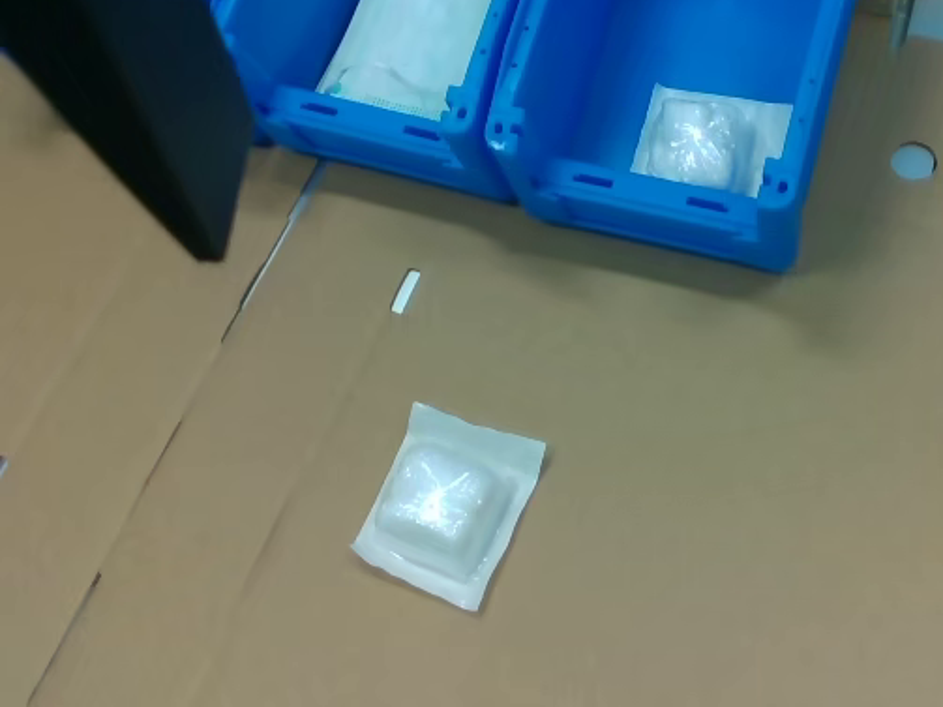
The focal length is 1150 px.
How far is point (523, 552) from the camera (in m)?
0.557
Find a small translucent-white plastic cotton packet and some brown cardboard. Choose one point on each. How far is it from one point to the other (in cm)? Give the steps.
Small translucent-white plastic cotton packet: pixel (460, 482), depth ≈ 54.5 cm
Brown cardboard: pixel (760, 524), depth ≈ 55.4 cm
Difference across the image ≈ 14.4 cm
Depth difference = 55.4 - 54.5 = 0.9 cm
Distance = √(difference across the image² + depth difference²) = √(14.4² + 0.9²) = 14.4 cm
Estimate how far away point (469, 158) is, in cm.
58.4
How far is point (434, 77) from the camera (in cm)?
66.3
